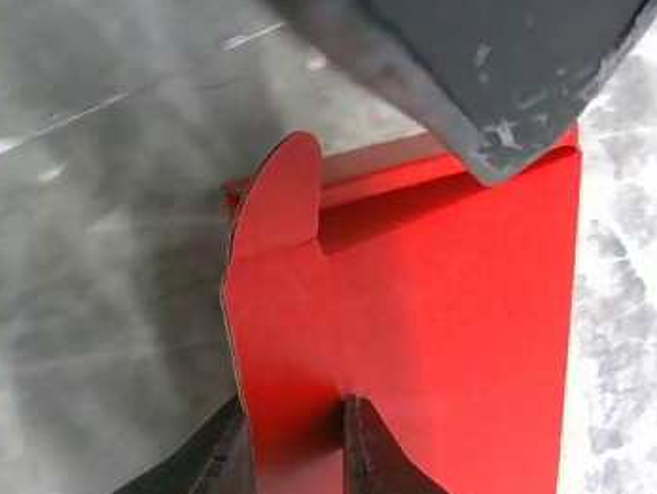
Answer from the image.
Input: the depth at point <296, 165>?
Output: 0.122 m
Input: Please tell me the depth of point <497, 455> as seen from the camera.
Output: 0.190 m
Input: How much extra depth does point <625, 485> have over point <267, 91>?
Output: 0.122 m
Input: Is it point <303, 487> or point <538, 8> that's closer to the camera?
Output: Point <538, 8>
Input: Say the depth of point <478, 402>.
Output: 0.178 m
